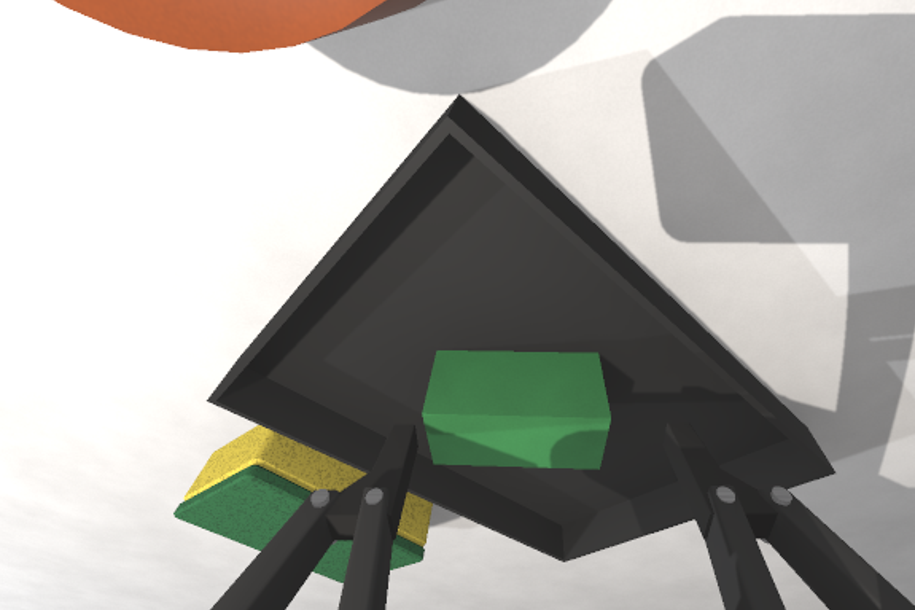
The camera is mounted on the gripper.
Q1. to reach the sponge at pixel (274, 486) do the jaws go right?
A1. No

Q2. How far is it from the fingertips to the tray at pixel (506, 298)? I need it in inches.
A2. 1.9 in

Q3. Relative to my fingertips, how far to the side is the block at pixel (517, 410)? I need it in inches.
A3. 0.3 in to the left

